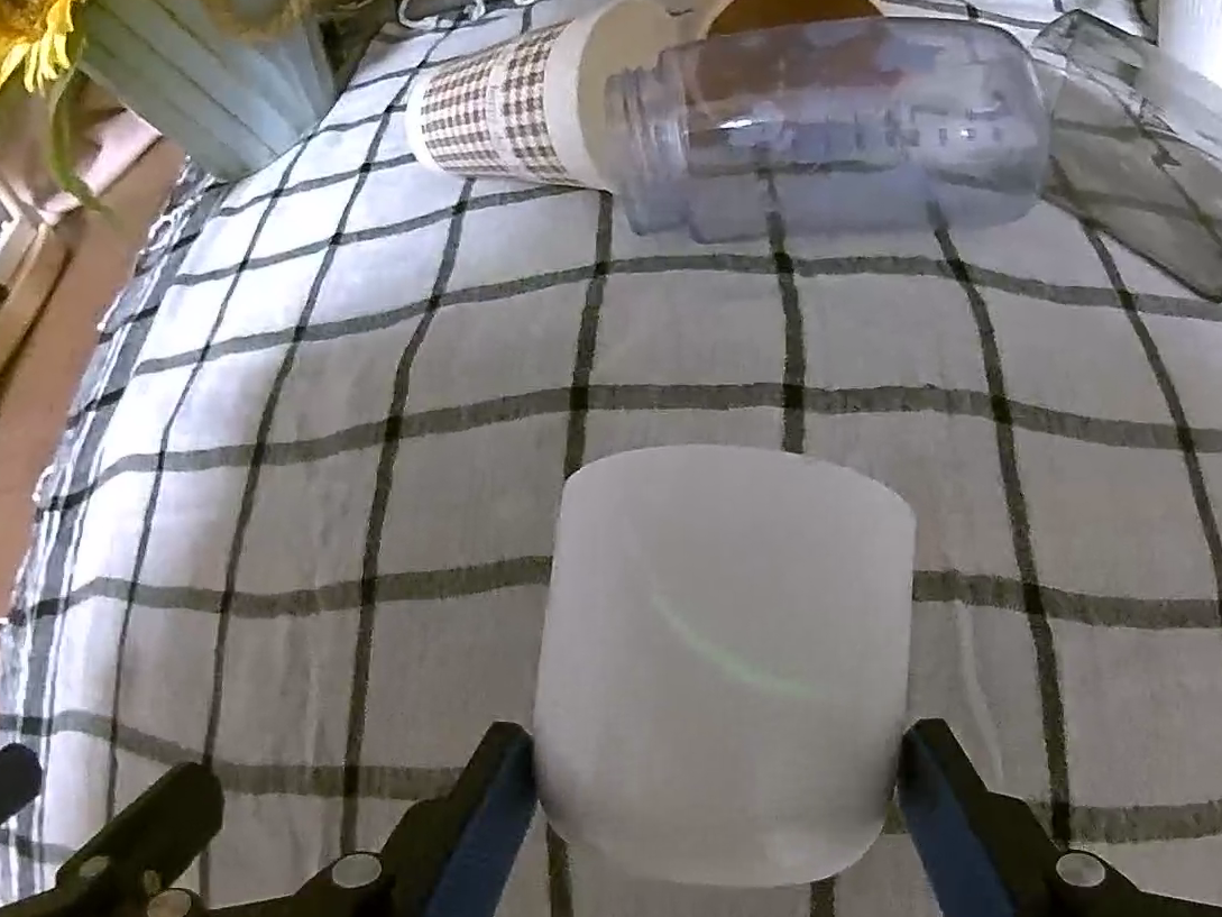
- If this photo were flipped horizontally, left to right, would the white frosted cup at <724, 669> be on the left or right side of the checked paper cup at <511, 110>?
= left
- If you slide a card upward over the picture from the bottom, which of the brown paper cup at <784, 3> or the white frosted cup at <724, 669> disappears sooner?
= the white frosted cup
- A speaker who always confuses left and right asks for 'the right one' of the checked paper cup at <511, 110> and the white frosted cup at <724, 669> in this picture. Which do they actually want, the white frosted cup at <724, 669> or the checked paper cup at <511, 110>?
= the checked paper cup
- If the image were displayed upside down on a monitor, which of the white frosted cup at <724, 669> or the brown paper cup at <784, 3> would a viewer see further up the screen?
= the white frosted cup
